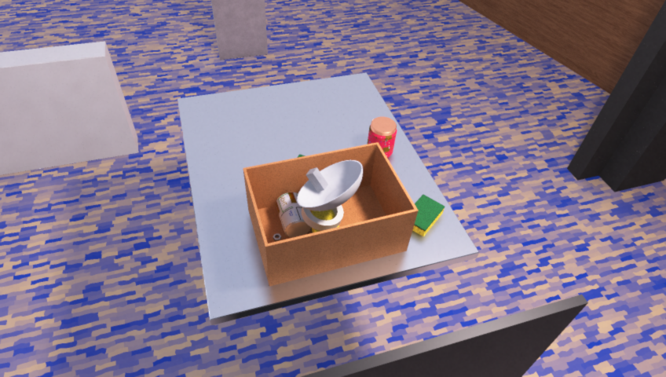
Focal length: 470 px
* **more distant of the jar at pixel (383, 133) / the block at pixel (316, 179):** The jar.
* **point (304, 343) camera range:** 6.8 ft.
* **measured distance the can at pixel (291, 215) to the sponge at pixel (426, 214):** 1.3 ft.
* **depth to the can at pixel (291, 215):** 4.0 ft.
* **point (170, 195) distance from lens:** 8.5 ft.
